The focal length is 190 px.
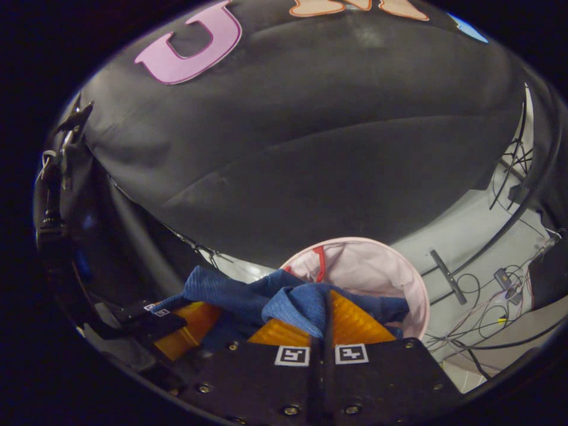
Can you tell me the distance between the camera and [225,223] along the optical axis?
635 mm

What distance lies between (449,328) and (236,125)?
111.2 centimetres

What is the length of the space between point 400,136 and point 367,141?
0.304 feet

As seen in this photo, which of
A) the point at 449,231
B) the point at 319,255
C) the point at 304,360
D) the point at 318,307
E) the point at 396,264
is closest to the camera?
the point at 304,360

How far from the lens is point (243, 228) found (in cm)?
66.3

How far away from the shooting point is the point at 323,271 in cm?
46.9

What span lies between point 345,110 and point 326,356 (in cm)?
45.1

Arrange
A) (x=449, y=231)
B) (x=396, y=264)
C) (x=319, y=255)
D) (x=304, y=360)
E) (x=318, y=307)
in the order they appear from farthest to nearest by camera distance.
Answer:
(x=449, y=231) > (x=319, y=255) > (x=396, y=264) > (x=318, y=307) > (x=304, y=360)

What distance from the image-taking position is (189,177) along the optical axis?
0.496m

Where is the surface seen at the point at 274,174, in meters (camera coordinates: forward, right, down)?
(0.494, -0.028, -0.116)

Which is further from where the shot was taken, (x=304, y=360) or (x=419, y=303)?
(x=419, y=303)

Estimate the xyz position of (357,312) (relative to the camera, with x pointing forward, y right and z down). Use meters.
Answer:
(0.099, 0.044, 0.073)

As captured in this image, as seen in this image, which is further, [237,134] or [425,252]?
[425,252]

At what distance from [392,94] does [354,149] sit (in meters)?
0.189

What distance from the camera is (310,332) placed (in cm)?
8.7

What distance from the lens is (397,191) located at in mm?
538

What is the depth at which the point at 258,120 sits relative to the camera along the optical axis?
38.0 cm

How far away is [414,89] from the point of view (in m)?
0.262

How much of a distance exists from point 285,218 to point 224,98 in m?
0.447

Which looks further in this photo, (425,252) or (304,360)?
(425,252)

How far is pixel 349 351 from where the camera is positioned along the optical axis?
6.1 cm

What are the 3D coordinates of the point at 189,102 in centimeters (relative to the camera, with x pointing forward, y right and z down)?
(33.2, -24.0, -29.0)

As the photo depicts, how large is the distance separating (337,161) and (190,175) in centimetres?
41.0
